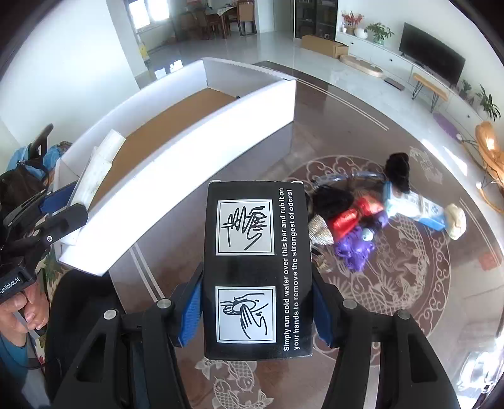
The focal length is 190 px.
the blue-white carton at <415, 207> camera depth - 24 cm.
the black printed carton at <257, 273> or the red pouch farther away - The red pouch.
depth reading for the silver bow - 22 cm.
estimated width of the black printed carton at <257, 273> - 6 cm.
